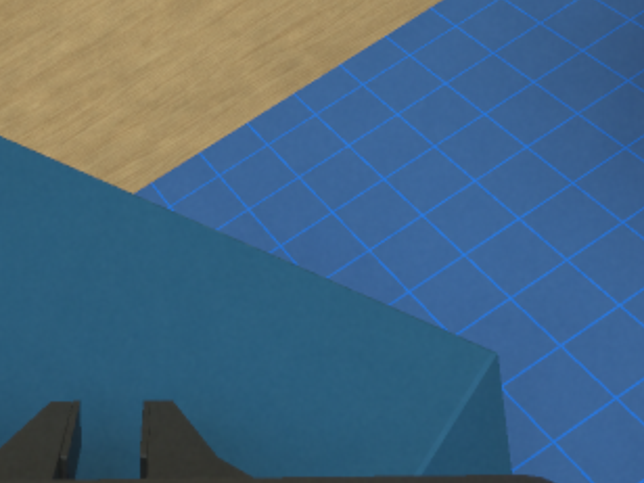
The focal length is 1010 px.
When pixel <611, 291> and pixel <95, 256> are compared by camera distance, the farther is pixel <611, 291>.
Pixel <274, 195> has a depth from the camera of 34.5 cm.
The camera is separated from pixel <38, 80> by 142.6 cm.
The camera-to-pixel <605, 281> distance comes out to 30.2 cm.
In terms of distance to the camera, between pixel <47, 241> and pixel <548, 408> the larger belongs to pixel <548, 408>.
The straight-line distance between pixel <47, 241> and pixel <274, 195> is 13.1 cm.
